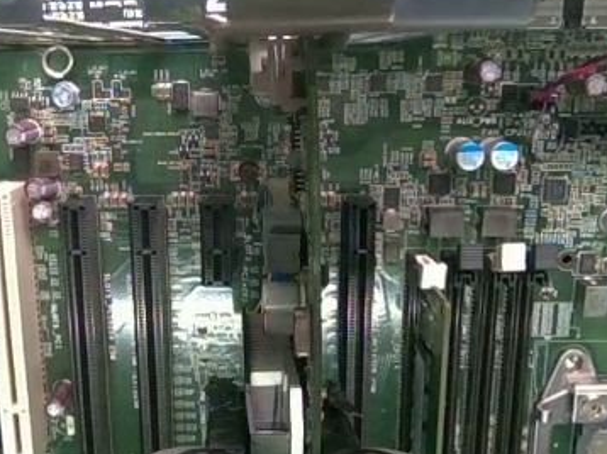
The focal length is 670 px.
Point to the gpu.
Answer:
(280, 292)

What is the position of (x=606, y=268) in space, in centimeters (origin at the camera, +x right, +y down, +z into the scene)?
(8.9, 1.2, 20.6)

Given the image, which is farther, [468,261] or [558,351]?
[558,351]

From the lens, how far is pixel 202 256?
0.643 ft

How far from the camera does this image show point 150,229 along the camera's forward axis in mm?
193

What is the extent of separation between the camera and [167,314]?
20.2 cm

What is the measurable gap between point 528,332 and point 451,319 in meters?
0.023

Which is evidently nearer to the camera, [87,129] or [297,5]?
[297,5]

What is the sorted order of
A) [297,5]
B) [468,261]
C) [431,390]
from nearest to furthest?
[297,5] < [468,261] < [431,390]

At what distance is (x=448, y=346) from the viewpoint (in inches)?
8.17

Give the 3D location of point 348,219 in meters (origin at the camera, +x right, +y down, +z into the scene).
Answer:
(0.013, -0.002, 0.196)

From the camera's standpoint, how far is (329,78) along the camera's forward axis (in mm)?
189

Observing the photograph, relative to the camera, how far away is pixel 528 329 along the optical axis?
8.16 inches

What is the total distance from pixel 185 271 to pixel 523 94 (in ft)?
0.355

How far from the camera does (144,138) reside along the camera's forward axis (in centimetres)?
19.0

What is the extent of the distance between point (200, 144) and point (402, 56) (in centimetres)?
6.2

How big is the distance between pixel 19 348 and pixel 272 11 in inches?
5.92

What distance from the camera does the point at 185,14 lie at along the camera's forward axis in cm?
8.2
